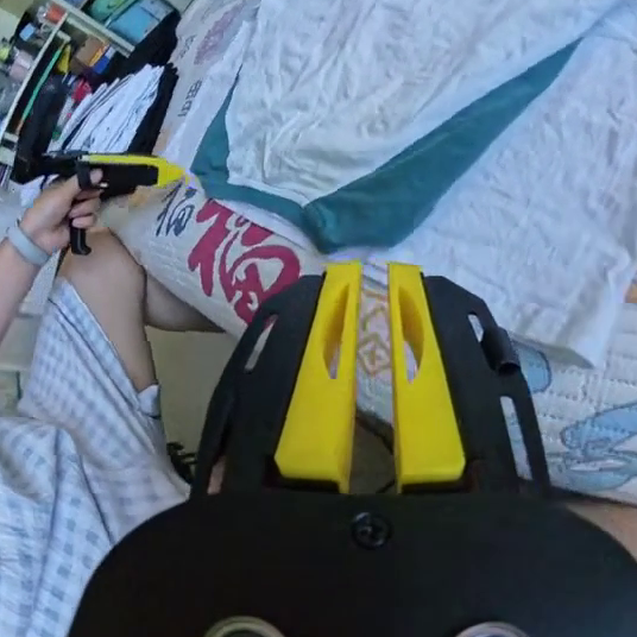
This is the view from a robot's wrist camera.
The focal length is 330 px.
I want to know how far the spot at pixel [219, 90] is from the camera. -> Looks like 0.352 metres.
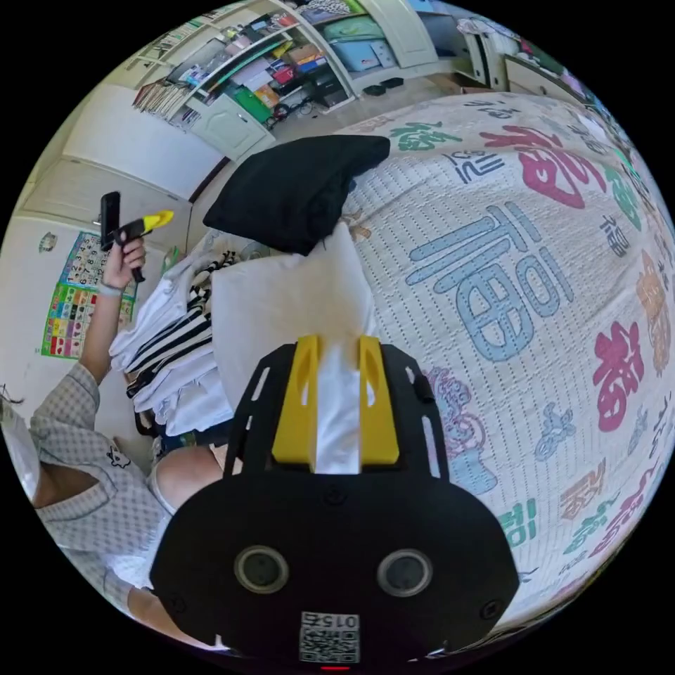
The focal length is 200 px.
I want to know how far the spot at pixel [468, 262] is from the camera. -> Looks like 0.137 metres.
